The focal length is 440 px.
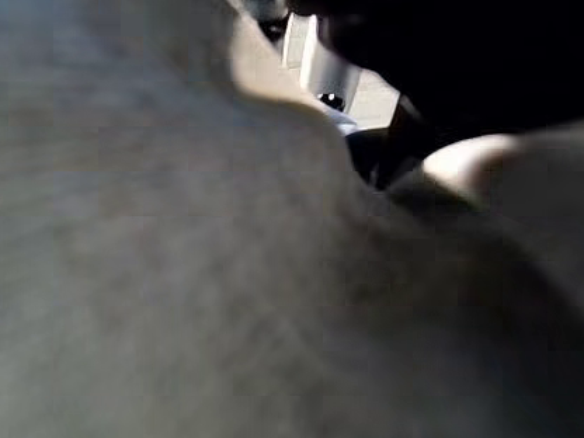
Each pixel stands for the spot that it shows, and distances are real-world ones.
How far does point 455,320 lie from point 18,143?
0.188ft

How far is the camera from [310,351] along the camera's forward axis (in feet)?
0.172

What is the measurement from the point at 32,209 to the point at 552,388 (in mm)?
61

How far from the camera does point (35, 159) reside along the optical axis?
51 mm

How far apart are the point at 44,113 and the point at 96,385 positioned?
3.5 centimetres

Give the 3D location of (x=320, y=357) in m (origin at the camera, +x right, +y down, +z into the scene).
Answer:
(0.003, 0.016, 0.052)

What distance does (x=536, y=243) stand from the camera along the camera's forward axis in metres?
0.059

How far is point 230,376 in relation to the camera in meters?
0.048

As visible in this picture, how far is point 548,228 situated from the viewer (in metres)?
0.058

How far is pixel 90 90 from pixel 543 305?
0.209ft

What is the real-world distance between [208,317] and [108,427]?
0.051ft

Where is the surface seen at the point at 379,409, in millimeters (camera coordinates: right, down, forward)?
(9, 20, 48)

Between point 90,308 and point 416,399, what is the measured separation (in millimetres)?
36

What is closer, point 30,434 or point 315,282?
point 30,434

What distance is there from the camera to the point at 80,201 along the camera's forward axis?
5.2 centimetres

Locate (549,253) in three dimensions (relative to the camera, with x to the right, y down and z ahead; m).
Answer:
(0.031, 0.004, 0.057)

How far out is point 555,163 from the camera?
60mm

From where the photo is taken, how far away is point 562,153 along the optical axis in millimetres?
59

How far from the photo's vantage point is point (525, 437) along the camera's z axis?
46 mm
